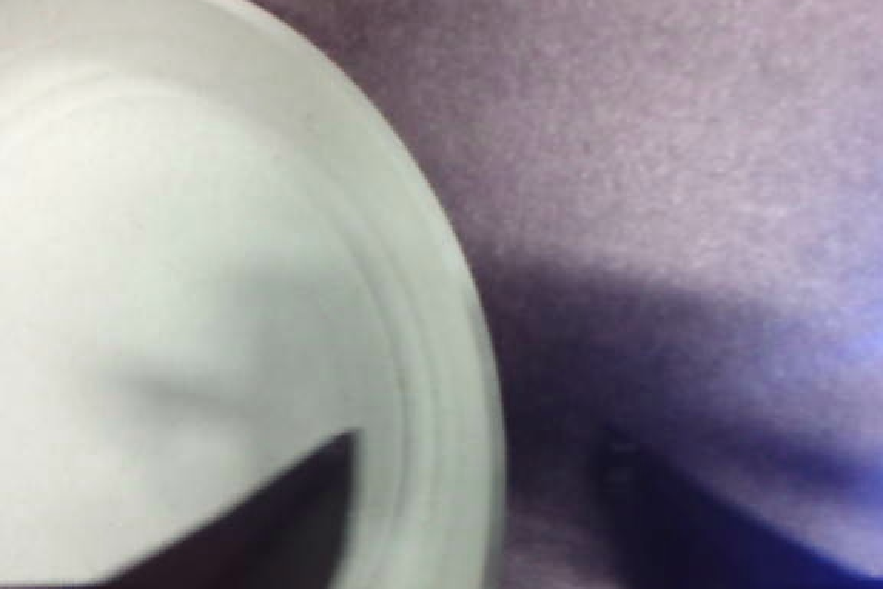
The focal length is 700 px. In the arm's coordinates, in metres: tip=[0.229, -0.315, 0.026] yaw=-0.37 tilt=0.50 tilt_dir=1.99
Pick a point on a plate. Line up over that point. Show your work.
Plate: at (174, 278)
Going straight down, the gripper lands at: (483, 446)
Offset right in the picture ≈ -0.072 m
Offset up in the picture ≈ 0.033 m
Picture right, in the arm's axes = (cos(yaw), sin(yaw)) = (cos(-0.37), sin(-0.37)) = (0.932, -0.362)
Picture up, in the arm's axes = (-sin(yaw), cos(yaw)) = (0.362, 0.932)
Move = offset right × picture right + offset up × picture up = -0.072 × (0.932, -0.362) + 0.033 × (0.362, 0.932) = (-0.055, 0.057) m
Goal = tip + move = (0.229, -0.315) + (-0.055, 0.057) = (0.174, -0.258) m
Distance to move = √((-0.055)² + 0.057²) = 0.079 m
Already lined up (within 0.02 m)? 0.079 ≥ 0.02, so no
